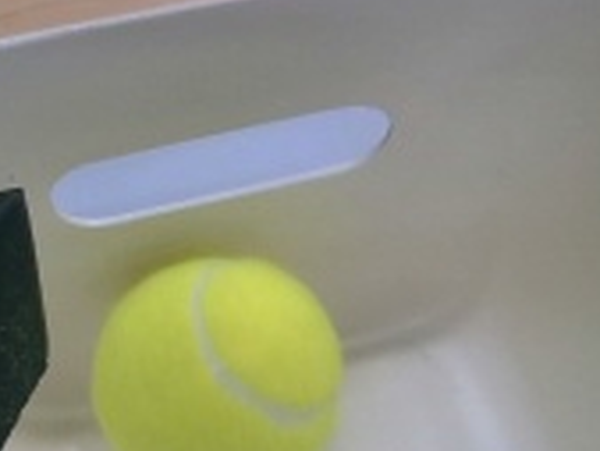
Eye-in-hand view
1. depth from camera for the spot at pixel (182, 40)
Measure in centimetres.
15.8 cm
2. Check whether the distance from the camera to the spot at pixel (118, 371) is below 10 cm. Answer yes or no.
No
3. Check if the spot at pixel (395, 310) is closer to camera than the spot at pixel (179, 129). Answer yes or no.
No
